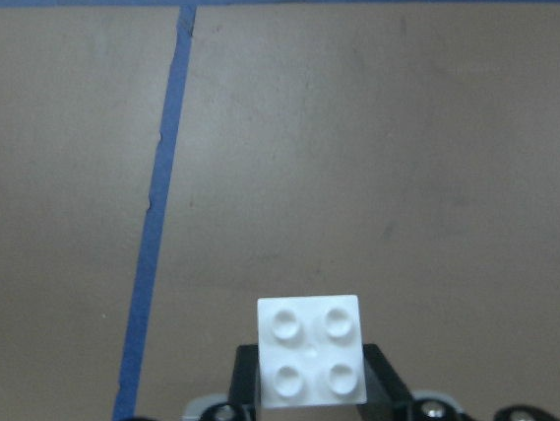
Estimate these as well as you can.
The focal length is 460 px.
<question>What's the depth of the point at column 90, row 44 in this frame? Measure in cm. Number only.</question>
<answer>28.9</answer>
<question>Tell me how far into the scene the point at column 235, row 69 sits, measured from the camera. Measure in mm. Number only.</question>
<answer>271</answer>
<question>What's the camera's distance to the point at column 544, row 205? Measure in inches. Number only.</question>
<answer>8.9</answer>
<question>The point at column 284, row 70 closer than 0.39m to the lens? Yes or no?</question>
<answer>yes</answer>
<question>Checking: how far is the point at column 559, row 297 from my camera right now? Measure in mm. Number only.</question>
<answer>213</answer>
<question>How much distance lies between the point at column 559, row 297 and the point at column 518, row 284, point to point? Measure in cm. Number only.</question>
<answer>1.9</answer>
